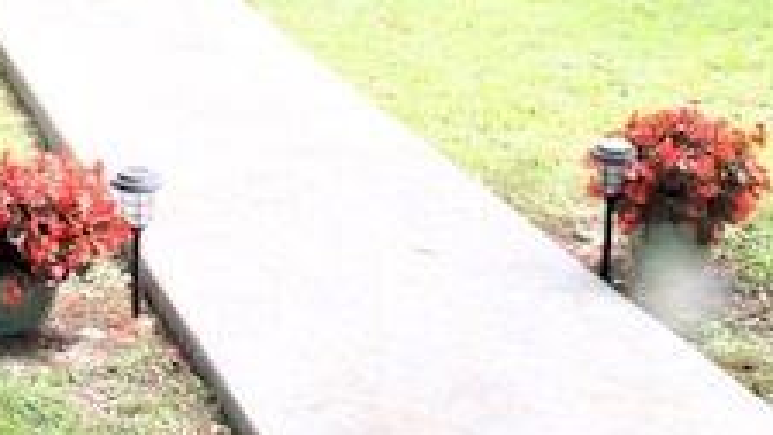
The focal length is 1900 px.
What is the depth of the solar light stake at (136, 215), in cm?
436.3
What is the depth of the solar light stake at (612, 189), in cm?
468.6
